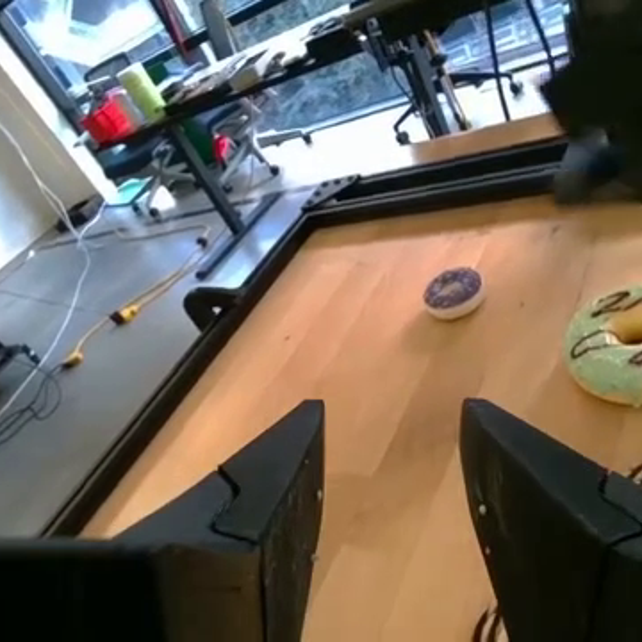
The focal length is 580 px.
[request] Is the mint-green donut seen at (641, 343) rightward of where the gripper currently is?
[reply] yes
[request] how far till the fingertips are even with the mint-green donut seen at (641, 343)
In inches, please. Just the number.
[reply] 8.5
